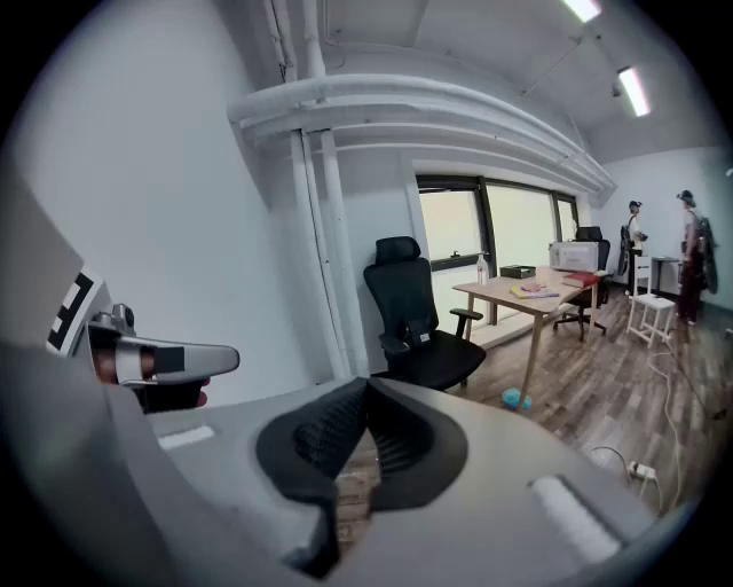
What's the depth of the chair at (423, 322) in this frame?
1.17 m
Looking at this photo, is pixel (333, 155) farther from the camera than pixel (313, 323)? Answer yes or no.
No
How far from the camera would you say pixel (518, 281) is?
1.09 m
Between the chair at (423, 322) and pixel (333, 155), how far is it?
1.27 m
Is it the case that pixel (511, 343) is closer to the camera than pixel (302, 314)? Answer yes or no.
No
Let me know the depth of pixel (331, 327).
1.10 m
depth of pixel (372, 308)
1.32 m
Please estimate how far pixel (518, 281) lies from pixel (511, 343).
0.87 m
